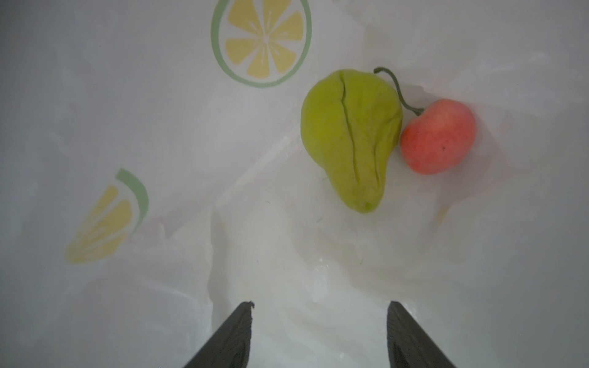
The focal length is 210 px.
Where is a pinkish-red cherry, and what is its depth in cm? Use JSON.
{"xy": [438, 136], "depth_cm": 12.7}
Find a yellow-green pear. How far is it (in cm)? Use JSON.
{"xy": [351, 136], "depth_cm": 12.0}
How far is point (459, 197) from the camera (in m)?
0.135
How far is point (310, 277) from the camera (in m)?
0.175
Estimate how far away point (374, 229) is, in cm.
15.6
